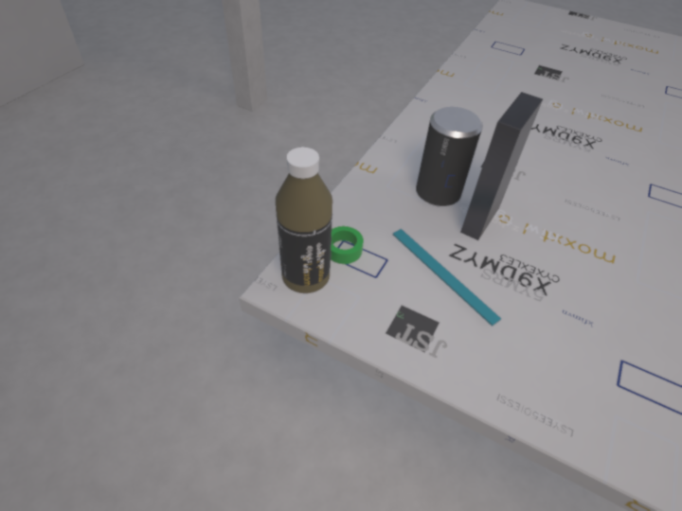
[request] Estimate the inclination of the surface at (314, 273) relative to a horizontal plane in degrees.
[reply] 90
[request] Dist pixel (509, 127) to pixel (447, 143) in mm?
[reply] 95
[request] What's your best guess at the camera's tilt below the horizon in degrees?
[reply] 49
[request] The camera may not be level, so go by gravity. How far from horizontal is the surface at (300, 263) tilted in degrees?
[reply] 90
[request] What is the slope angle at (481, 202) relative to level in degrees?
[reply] 90
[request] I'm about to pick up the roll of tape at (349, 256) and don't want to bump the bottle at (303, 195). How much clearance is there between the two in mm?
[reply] 8
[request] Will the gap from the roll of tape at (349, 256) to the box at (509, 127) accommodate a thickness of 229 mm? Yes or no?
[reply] No.
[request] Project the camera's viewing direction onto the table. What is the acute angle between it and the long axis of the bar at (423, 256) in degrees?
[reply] 39
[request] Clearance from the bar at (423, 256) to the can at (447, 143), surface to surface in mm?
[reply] 65
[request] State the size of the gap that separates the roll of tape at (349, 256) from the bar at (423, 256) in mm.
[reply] 46
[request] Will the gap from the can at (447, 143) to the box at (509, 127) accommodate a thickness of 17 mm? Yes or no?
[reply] Yes.
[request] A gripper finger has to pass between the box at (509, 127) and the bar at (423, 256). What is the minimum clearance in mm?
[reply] 63
